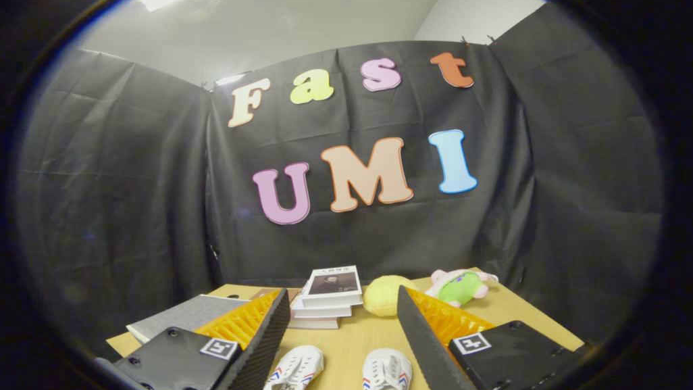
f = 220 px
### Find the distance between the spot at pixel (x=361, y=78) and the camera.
about 104.6 centimeters

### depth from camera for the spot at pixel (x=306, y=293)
about 54.4 centimeters

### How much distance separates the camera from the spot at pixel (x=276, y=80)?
about 114.4 centimeters

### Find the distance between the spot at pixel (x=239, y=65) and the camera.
about 119.7 centimeters

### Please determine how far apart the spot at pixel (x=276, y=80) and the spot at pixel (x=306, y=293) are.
about 131.0 centimeters

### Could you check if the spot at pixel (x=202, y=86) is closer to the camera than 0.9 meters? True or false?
false

